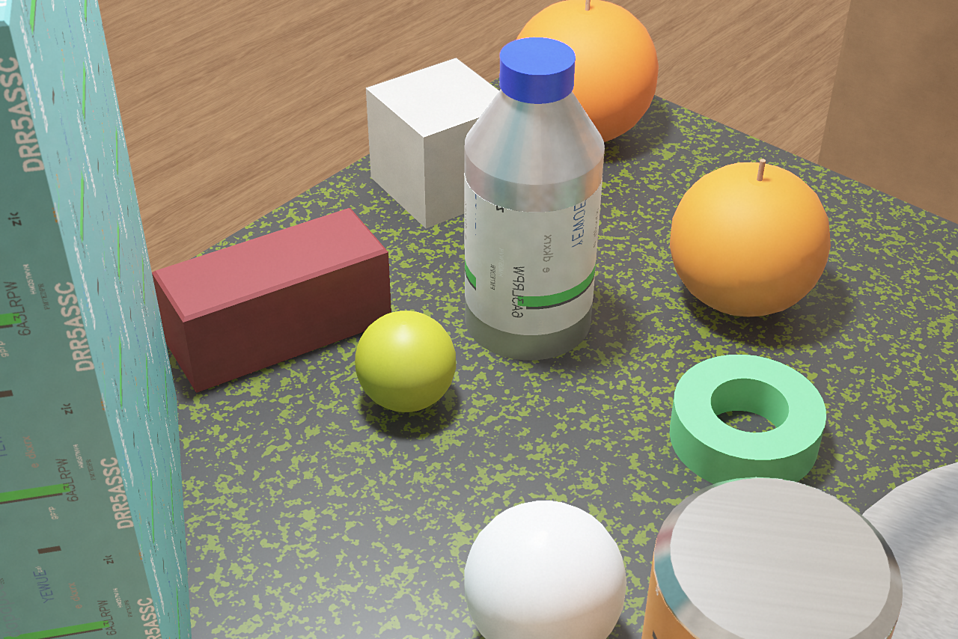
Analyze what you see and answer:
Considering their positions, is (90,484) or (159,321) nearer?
(90,484)

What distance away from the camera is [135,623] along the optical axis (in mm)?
372

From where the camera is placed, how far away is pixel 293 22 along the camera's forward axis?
106.80 inches

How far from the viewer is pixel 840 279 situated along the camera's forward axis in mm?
641

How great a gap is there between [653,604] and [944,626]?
173mm

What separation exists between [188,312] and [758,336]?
0.836 feet

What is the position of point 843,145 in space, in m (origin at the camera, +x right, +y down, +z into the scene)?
(0.497, -0.237, 1.815)

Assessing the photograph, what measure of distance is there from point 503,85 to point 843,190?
24.8cm

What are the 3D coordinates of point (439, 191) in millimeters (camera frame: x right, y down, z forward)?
(-20, -63, 661)

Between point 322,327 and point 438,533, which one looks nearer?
point 438,533

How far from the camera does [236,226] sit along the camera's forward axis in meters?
2.187

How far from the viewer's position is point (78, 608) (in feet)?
1.190

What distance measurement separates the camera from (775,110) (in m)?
2.466

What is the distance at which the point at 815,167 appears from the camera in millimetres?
713

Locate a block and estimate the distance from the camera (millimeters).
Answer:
(425,137), 635 millimeters

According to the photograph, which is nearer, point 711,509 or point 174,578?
point 711,509

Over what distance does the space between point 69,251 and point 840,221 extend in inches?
18.52

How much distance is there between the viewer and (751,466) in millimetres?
527
